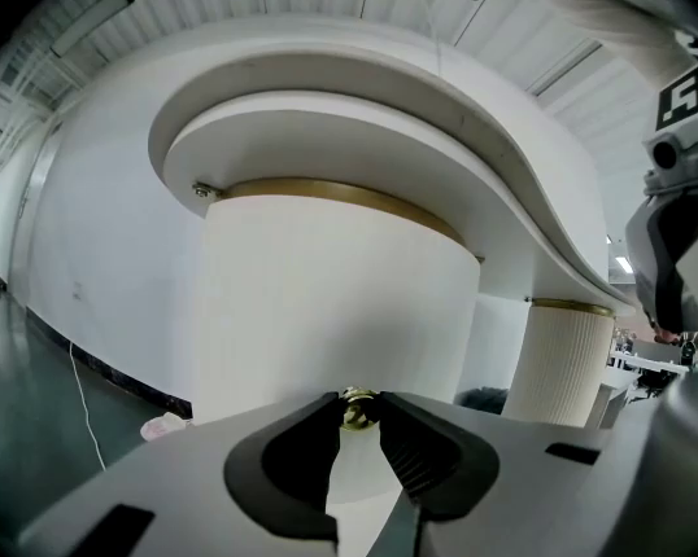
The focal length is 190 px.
1. Quick sanity check: the surface at (484, 372) more than 160 centimeters out from the camera?
no
2. Is the distance from the camera to the surface at (501, 409) smaller than the distance from the camera to the surface at (509, 332)?
yes
3. Distance from the surface at (539, 314) to the surface at (536, 354)? [cm] A rough figure will do.
12 centimeters
